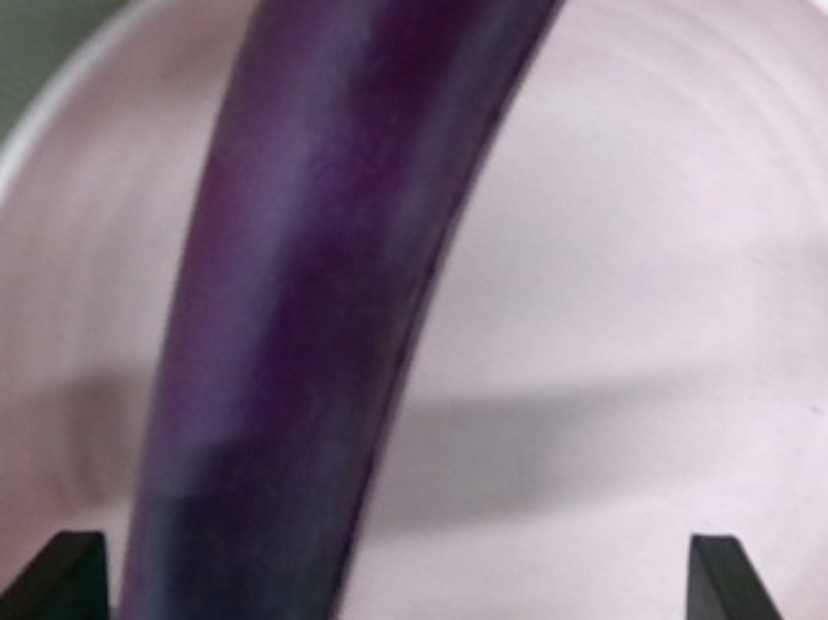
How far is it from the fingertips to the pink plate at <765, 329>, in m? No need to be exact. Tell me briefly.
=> 0.09 m, roughly.
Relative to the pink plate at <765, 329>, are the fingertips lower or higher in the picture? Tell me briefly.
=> In the picture, the fingertips appear lower than the pink plate at <765, 329>.
